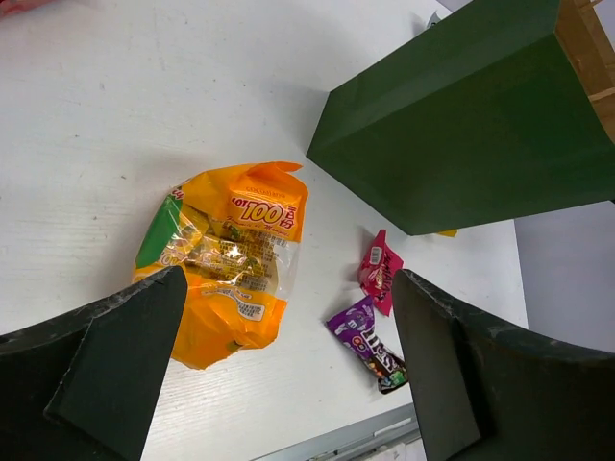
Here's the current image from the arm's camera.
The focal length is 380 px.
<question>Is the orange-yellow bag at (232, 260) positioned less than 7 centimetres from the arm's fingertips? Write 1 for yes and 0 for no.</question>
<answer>0</answer>
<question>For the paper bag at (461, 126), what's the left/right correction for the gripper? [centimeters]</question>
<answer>14.6 centimetres right to line up with the paper bag at (461, 126).</answer>
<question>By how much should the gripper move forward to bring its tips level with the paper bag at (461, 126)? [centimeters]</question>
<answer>20.3 centimetres in the pointing direction.</answer>
